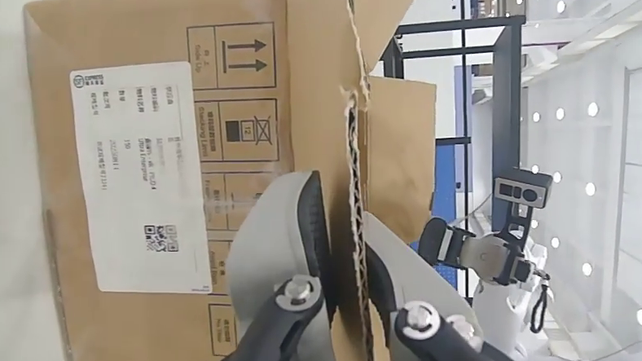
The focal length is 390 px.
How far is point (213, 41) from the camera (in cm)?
19.3
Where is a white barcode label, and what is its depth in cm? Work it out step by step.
Position in the image: (134, 115)
Edges: (129, 66), (151, 292)
Size in pixels = sqrt((151 - 129)**2 + (292 - 66)**2) = 227 px
Actual size ~ 12.4 cm
Distance = focal length * actual size / size in pixels = 390 * 12.4 / 227 = 21.3 cm
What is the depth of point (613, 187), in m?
5.678
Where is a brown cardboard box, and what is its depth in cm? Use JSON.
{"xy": [173, 99], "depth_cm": 20.1}
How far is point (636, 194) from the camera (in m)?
5.384
